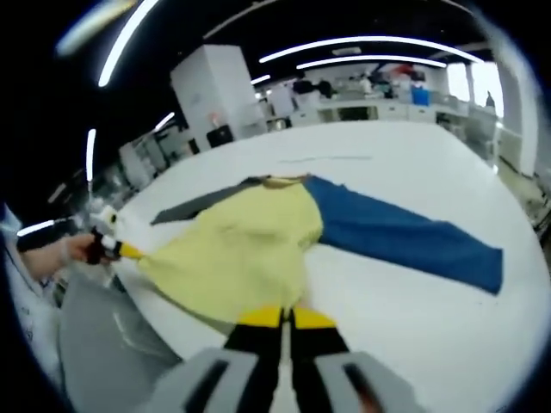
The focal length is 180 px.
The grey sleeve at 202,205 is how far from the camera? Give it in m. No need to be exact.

Estimated at 0.49 m.

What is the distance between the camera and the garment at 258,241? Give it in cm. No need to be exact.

Close to 27 cm.

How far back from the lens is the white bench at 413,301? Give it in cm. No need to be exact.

Approximately 15 cm.

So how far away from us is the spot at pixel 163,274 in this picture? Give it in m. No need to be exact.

0.26 m, roughly.

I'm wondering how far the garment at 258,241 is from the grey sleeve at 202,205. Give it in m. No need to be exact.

Estimated: 0.31 m.

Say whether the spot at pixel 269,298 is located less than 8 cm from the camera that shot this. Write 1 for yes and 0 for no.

0

